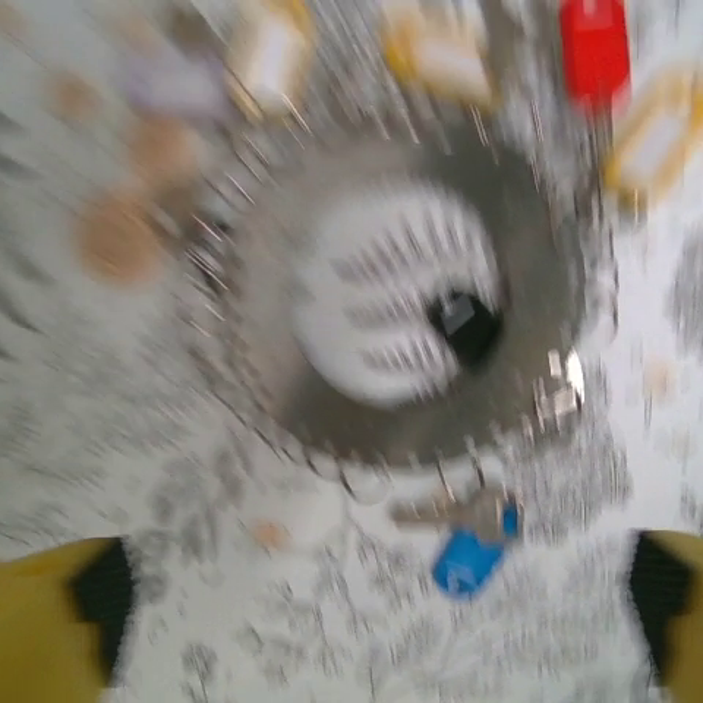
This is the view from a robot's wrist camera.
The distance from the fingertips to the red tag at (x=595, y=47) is 190 mm.
